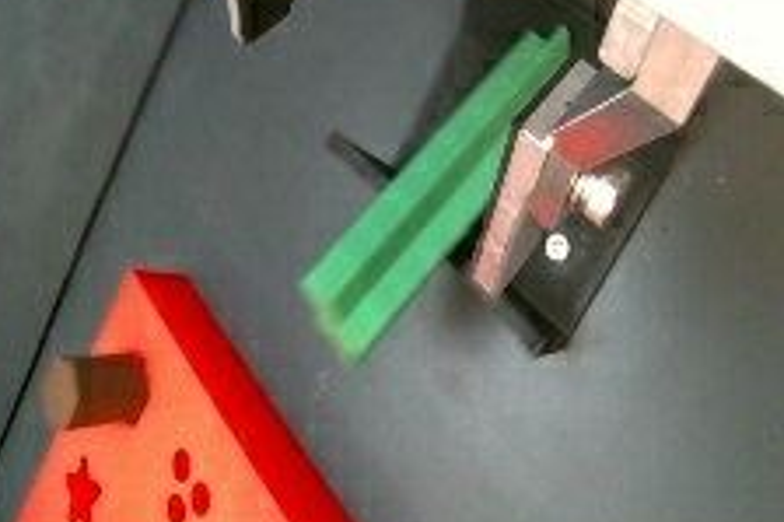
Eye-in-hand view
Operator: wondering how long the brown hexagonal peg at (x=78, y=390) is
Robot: About 2.2 in.
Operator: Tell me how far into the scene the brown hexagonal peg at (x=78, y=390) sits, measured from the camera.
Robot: About 12.0 in.
